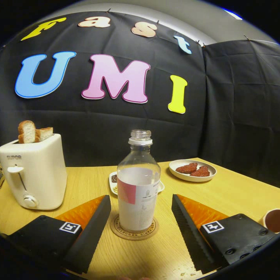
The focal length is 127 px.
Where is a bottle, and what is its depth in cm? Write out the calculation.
Pixel: (138, 182)
Edge pixels: (117, 181), (160, 181)
Span in the image = 160 - 117 = 43 px
Physical span ≈ 5.3 cm
Depth = focal length × physical span / span in the image = 127 × 5.3 / 43 = 15.7 cm
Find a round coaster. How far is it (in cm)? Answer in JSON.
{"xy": [134, 236], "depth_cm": 15.5}
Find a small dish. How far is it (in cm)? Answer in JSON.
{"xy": [113, 185], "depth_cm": 34.5}
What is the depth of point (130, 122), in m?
0.62
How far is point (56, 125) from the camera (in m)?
0.43
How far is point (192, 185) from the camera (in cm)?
38.7
